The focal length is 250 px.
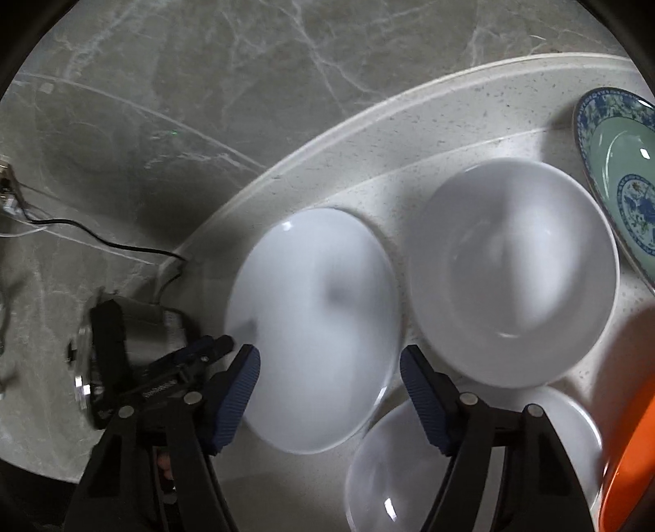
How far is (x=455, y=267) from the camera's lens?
0.527 ft

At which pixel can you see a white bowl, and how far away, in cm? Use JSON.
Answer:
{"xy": [512, 278], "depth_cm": 13.2}

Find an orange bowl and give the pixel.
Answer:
(631, 450)

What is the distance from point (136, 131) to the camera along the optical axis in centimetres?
16.2

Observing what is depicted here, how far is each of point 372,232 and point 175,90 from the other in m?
0.221

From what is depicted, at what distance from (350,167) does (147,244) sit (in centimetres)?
41.6

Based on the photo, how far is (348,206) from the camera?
0.246m

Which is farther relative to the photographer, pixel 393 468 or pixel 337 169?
pixel 337 169

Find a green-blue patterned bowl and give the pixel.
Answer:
(618, 172)

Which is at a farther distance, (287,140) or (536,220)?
(287,140)

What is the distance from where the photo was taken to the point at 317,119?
188mm

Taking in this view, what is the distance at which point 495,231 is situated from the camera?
147mm

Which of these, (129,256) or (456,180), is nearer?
(456,180)

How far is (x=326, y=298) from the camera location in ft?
0.771

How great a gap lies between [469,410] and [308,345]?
7.28 inches

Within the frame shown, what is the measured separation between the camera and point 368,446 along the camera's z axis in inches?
6.22

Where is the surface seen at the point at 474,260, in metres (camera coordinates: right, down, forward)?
(0.105, -0.013, 0.154)

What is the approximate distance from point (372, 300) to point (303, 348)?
8.7 cm

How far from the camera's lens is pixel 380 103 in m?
0.166

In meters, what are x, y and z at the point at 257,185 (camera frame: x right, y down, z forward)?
(-0.078, -0.107, 0.265)
